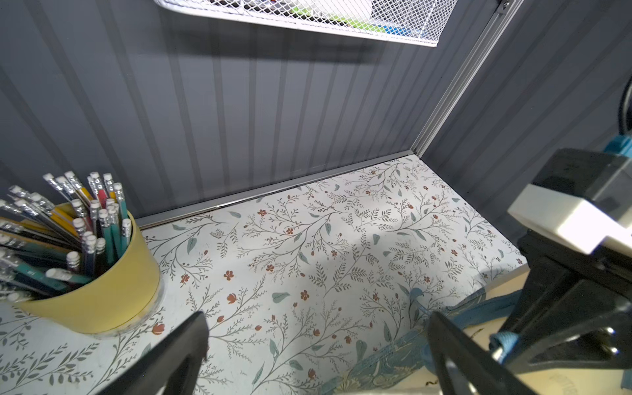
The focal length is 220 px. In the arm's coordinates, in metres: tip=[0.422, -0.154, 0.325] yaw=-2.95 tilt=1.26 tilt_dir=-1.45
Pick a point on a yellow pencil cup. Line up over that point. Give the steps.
Yellow pencil cup: at (109, 294)
Where the gripper would land: below the image
Gap right in the image: about -0.186 m
Gap up in the image: about 0.067 m
Image right, in the arm's axes = (cos(yaw), sin(yaw)) = (cos(-2.95), sin(-2.95)) = (-0.982, -0.190)
Image up, in the arm's axes = (-sin(yaw), cos(yaw)) = (0.190, -0.982)
Move = gap right * image right + gap up * image up = -0.186 * (-0.982, -0.190) + 0.067 * (0.190, -0.982) = (0.195, -0.030) m
New position = tip + move = (0.422, -0.154) + (0.195, -0.030) = (0.617, -0.184) m
Distance to move = sqrt(0.195^2 + (-0.030)^2) = 0.197 m
Lined up before the move (within 0.02 m)? 0.197 >= 0.02, so no
